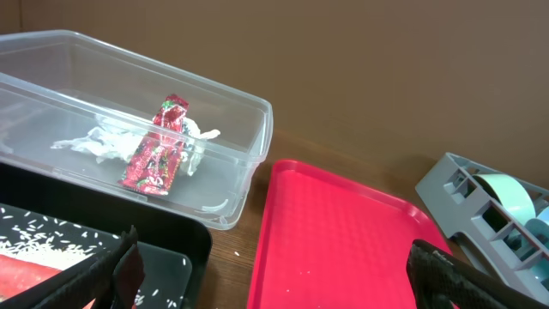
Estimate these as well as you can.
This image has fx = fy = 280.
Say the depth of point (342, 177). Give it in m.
0.548 meters

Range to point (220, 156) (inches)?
10.8 inches

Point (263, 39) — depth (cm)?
53.9 centimeters

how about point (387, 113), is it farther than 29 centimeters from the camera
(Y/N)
Y

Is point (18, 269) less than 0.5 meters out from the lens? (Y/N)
Y

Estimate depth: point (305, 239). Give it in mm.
359 millimeters

